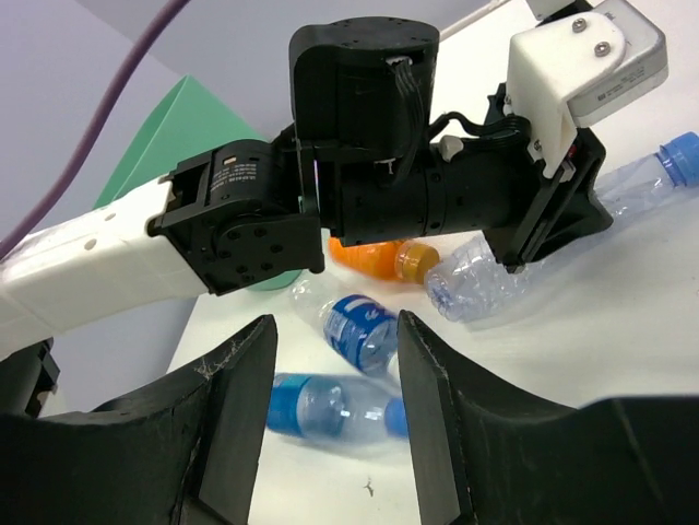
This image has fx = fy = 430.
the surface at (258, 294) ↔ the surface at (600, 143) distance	0.55 m
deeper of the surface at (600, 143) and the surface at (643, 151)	the surface at (643, 151)
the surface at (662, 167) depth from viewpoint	0.30 m
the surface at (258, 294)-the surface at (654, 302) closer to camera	the surface at (654, 302)
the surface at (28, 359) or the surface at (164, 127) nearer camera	the surface at (28, 359)
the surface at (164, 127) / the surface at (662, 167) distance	0.48 m
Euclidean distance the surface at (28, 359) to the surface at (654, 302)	0.44 m
